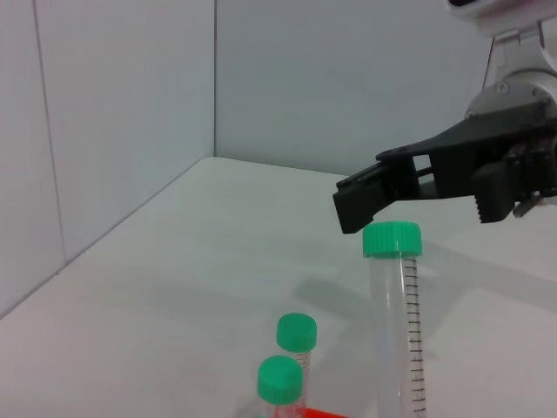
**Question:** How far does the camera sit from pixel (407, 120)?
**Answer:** Approximately 756mm

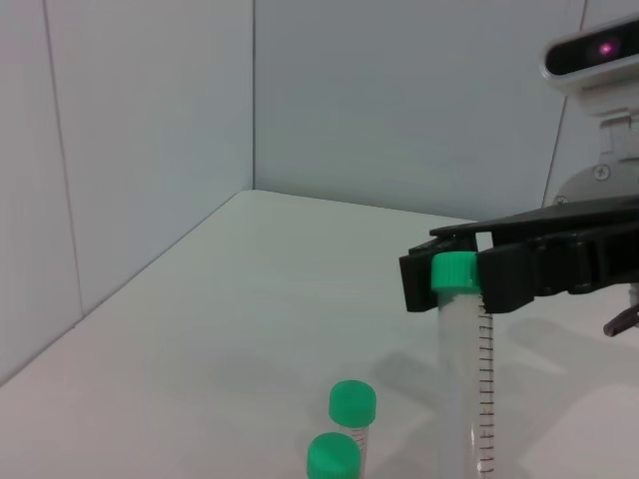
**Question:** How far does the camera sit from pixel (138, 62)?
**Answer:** Approximately 534mm

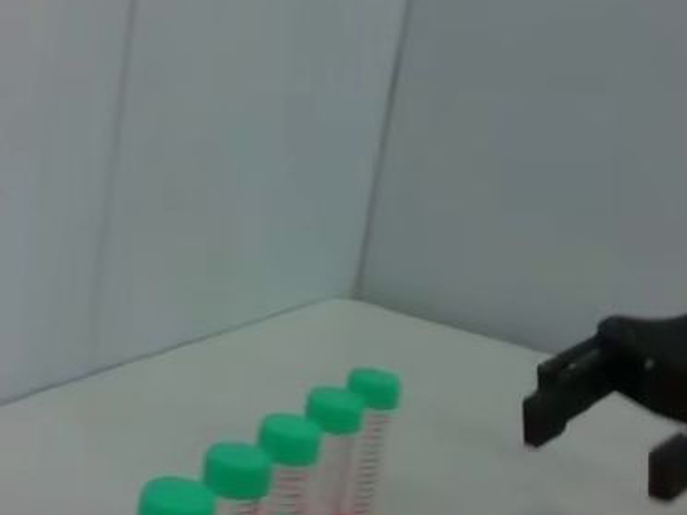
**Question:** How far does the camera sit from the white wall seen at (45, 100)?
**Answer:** Approximately 620mm

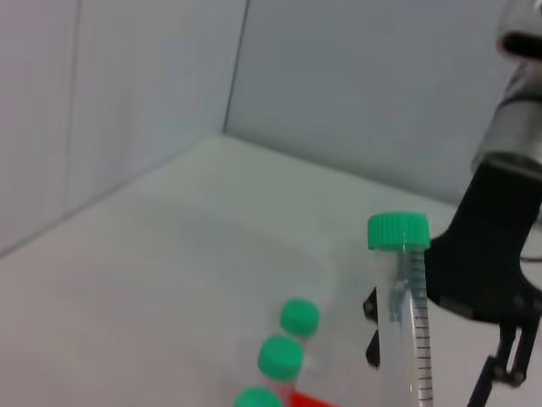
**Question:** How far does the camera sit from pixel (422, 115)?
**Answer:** Approximately 774mm

